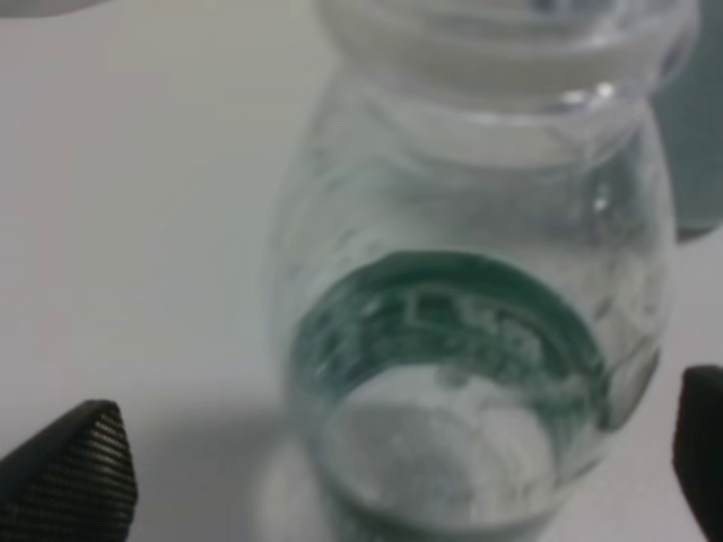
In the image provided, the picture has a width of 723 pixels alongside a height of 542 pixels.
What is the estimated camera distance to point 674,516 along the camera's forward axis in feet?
0.607

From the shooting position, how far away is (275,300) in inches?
8.85

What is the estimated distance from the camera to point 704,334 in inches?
8.73

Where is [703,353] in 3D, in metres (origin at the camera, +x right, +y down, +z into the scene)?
(0.107, 0.027, 0.217)

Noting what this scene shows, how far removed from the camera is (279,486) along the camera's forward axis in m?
0.188

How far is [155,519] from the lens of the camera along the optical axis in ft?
0.596

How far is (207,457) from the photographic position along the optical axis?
0.193m

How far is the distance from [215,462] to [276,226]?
0.285 ft

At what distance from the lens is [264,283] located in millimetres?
229

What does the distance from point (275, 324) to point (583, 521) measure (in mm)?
105

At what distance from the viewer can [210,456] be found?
0.634 ft

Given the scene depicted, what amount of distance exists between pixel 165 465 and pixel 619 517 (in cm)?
12.4

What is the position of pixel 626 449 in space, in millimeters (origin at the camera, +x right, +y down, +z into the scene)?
(76, 52, 197)

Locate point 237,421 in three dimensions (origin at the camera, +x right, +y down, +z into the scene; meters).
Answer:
(-0.036, 0.045, 0.200)

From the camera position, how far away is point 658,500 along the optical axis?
188 millimetres

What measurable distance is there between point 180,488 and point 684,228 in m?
0.192

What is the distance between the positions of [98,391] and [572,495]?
0.138 m
